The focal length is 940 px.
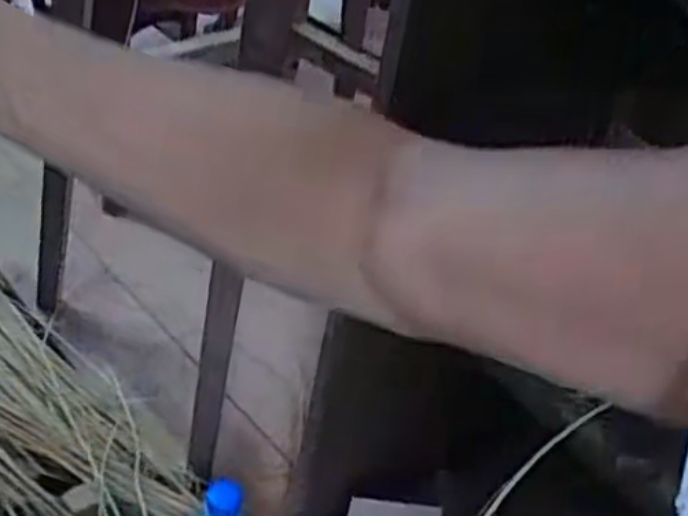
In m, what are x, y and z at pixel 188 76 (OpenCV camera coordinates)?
(-0.068, -0.079, 0.411)

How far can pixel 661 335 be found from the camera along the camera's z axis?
0.922 ft

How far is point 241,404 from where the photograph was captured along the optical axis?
1.225m

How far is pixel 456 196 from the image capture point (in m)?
0.344

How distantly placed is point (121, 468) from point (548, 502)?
17.91 inches

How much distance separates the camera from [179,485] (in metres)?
1.053

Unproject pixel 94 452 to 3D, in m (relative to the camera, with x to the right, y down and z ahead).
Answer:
(-0.279, 0.218, 1.014)

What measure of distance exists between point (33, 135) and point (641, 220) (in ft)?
0.848

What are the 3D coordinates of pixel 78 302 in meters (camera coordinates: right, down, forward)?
(-0.376, 0.062, 1.297)

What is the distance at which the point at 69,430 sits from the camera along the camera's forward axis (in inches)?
41.53

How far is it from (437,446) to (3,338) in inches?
22.08

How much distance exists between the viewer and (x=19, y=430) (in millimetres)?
1022

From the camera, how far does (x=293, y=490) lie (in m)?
1.123

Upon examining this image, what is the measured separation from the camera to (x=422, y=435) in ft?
3.539

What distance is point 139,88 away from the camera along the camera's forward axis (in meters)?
0.400
